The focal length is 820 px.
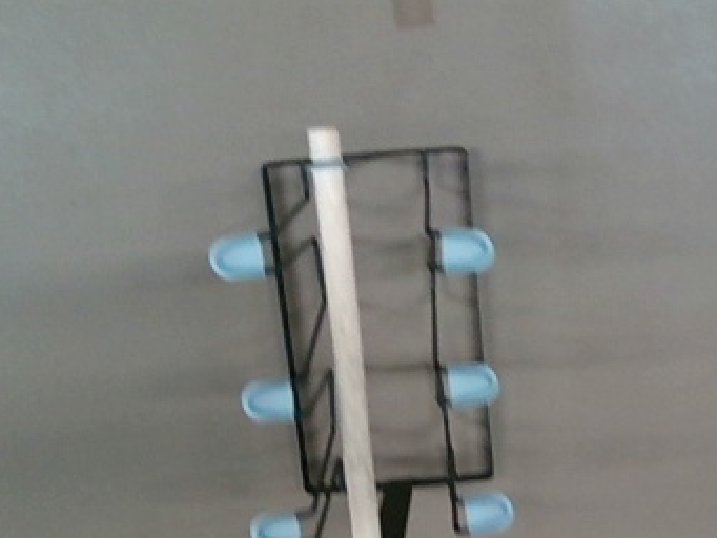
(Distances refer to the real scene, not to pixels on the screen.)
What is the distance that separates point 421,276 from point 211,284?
0.458ft

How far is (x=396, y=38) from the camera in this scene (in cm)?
52.3

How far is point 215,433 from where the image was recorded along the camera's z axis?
57.9 centimetres

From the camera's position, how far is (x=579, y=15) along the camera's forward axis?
0.507 meters

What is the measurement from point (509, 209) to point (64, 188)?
0.946ft

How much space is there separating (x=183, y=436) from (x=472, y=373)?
10.18 inches

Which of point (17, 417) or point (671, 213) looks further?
point (17, 417)

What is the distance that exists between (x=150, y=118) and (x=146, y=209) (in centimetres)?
5.8

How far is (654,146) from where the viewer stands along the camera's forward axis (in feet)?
1.682

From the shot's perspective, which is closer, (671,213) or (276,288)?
(671,213)

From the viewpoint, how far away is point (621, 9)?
50.3 centimetres

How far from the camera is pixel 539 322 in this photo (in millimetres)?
540

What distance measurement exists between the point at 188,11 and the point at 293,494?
1.070 ft

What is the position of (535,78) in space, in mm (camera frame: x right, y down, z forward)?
(112, -120, 516)

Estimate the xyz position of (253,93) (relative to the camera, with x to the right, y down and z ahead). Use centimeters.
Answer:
(-6.4, -11.0, 54.0)

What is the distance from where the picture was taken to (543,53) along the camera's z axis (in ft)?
1.683

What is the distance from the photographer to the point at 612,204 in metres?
0.522

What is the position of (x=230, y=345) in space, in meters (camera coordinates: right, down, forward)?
(-0.085, 0.053, 0.568)

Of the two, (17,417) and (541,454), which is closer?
(541,454)

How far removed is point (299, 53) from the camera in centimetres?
53.2

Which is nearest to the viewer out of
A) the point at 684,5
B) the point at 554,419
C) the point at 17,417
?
the point at 684,5

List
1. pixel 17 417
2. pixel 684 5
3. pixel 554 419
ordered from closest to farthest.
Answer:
1. pixel 684 5
2. pixel 554 419
3. pixel 17 417

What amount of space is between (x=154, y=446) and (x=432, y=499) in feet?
0.646
